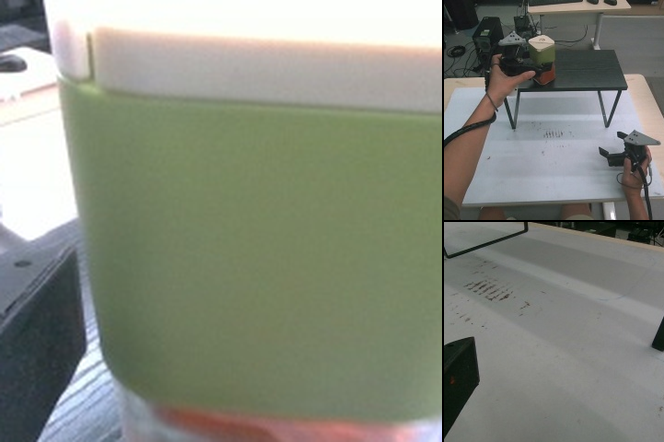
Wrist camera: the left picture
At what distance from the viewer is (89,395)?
16.0cm

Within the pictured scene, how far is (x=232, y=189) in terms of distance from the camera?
5.1 centimetres

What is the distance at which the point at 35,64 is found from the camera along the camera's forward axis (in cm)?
120.1

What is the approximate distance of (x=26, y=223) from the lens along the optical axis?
168.8 centimetres

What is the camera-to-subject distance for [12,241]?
1656mm

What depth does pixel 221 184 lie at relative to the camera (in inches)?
2.00

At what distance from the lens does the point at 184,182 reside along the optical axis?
2.00 inches

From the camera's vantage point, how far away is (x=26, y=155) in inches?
82.51
